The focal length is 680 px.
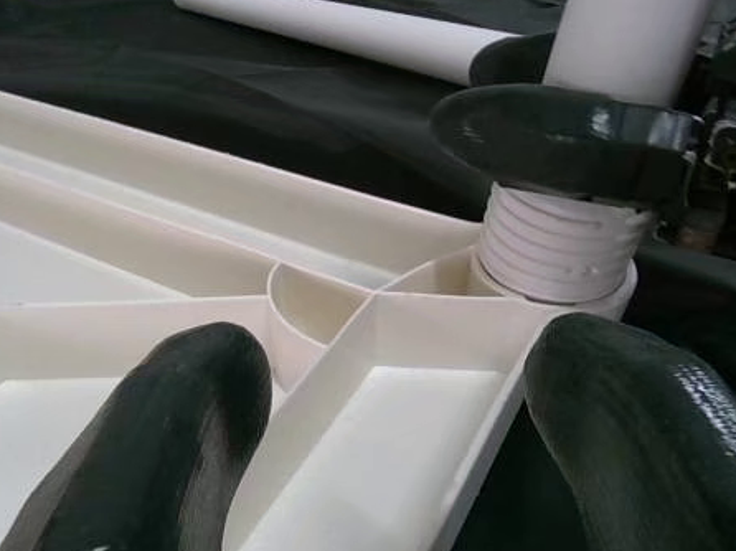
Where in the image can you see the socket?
(548,253)

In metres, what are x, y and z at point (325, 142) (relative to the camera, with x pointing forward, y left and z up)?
(0.310, 0.020, 0.060)

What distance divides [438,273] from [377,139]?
0.339 feet

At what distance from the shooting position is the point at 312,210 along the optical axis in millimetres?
247

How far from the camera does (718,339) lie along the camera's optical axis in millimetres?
235

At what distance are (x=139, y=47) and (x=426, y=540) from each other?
363 millimetres

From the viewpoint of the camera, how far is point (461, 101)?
0.644 feet

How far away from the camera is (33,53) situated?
39.7 centimetres

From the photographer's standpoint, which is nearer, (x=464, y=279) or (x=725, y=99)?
(x=725, y=99)

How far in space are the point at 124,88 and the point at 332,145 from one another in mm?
122

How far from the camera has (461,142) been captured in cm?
19.8

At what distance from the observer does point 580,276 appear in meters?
0.203

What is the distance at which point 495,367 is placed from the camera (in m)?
0.195

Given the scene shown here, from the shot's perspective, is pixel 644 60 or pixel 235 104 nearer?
pixel 644 60

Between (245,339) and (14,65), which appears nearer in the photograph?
(245,339)

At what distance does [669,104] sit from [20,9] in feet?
1.436

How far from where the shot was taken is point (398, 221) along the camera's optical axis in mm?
237

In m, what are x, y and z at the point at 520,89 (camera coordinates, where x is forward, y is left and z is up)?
(0.188, -0.041, 0.050)
